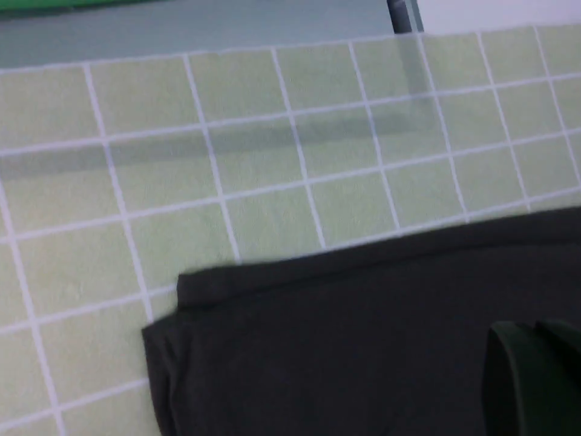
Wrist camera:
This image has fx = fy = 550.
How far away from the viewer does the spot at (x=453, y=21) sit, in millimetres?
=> It's 340 mm away.
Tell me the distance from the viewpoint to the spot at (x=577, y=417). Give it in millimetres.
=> Somewhere near 84 mm.
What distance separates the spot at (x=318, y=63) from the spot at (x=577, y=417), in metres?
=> Roughly 0.25 m.
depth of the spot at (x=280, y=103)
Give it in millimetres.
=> Looks like 287 mm.
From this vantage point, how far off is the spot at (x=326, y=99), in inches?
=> It's about 12 in away.
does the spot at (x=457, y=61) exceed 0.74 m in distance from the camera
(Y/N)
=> N
